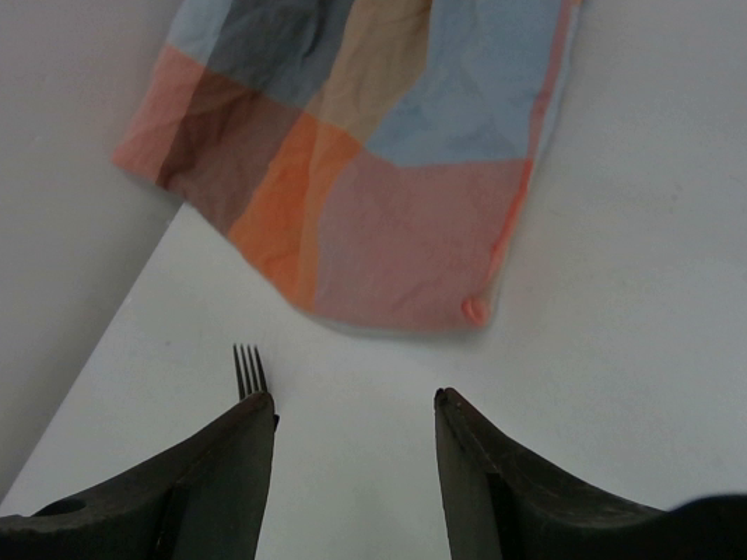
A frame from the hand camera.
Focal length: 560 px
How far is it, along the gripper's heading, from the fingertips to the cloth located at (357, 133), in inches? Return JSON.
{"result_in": 7.6}
